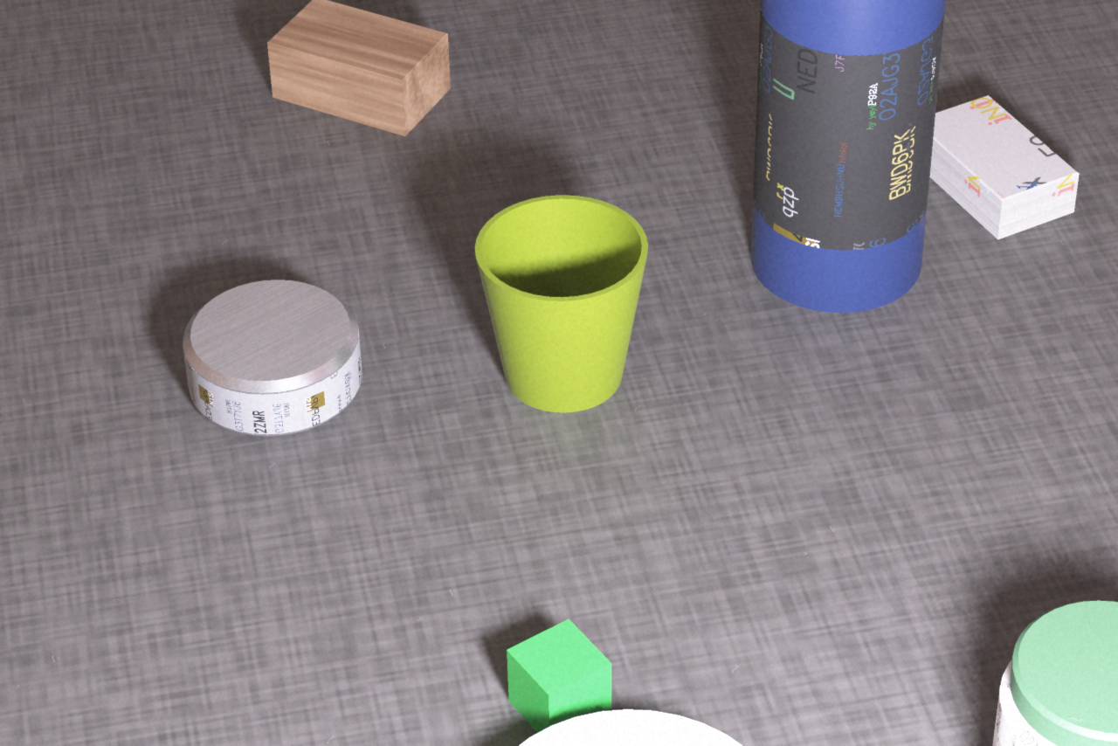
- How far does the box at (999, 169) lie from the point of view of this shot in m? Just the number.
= 1.4
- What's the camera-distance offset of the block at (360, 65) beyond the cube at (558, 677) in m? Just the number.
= 0.3
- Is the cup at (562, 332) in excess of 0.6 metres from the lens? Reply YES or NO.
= YES
